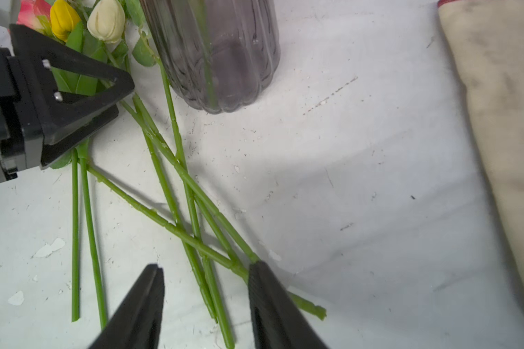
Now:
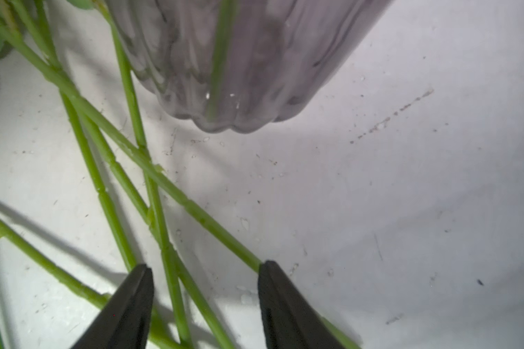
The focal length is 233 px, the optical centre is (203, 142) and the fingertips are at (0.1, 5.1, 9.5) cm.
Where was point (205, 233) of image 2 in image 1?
[212, 177]
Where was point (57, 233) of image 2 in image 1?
[128, 182]
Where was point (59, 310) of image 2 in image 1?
[126, 227]
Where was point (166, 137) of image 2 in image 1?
[189, 124]
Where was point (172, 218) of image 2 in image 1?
[192, 168]
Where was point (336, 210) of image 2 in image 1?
[297, 156]
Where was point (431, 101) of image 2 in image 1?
[357, 83]
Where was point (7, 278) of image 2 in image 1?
[100, 208]
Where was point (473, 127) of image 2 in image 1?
[390, 95]
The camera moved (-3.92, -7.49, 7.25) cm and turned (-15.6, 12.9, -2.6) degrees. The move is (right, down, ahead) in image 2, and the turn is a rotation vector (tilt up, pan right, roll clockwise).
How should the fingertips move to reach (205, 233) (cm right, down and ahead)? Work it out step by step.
In image 1: (212, 177)
Lens distortion: small
Without the rotation = (212, 177) rotated by (15.6, -12.9, 2.6) degrees = (159, 112)
Shift in y = 112 − 233 = -121 px
Pixels from centre = 112 − 142 = -30 px
Depth = (focal length × move down − pixels from centre × move ahead) ÷ shift = (233 × (-7.49) − (-30) × 7.25) ÷ (-121) = (-1745.17 − (-217.5)) ÷ (-121) = -1527.67 ÷ (-121) = 12.6 cm
Right of the camera ≈ 0.1 cm
Down from the camera ≈ 4.6 cm
From the fingertips = (right, down, depth) − fingertips = (0.1, 4.6, 12.6) − (0.1, 5.1, 9.5) = (0.0, -0.5, 3.1) cm
Would the fingertips close on that exact spot? no
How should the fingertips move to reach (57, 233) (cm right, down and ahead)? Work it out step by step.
In image 1: (128, 182)
Lens distortion: small
Without the rotation = (128, 182) rotated by (15.6, -12.9, 2.6) degrees = (65, 114)
Shift in y = 114 − 233 = -119 px
Pixels from centre = 114 − 142 = -28 px
Depth = (focal length × move down − pixels from centre × move ahead) ÷ shift = (233 × (-7.49) − (-28) × 7.25) ÷ (-119) = (-1745.17 − (-203)) ÷ (-119) = -1542.17 ÷ (-119) = 13.0 cm
Right of the camera ≈ -8.2 cm
Down from the camera ≈ 4.8 cm
From the fingertips = (right, down, depth) − fingertips = (-8.2, 4.8, 13.0) − (0.1, 5.1, 9.5) = (-8.3, -0.3, 3.5) cm
Would the fingertips close on that exact spot? no
